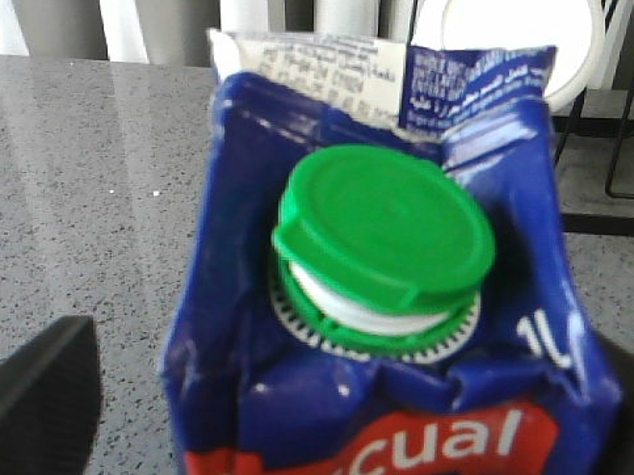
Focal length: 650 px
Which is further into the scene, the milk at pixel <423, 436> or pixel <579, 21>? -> pixel <579, 21>
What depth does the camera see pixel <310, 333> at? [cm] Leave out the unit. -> 9.1
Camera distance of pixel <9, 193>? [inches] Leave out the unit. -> 16.3
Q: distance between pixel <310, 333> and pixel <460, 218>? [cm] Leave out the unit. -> 2.7
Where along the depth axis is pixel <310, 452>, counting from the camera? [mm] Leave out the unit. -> 85
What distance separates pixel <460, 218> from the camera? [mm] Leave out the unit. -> 92
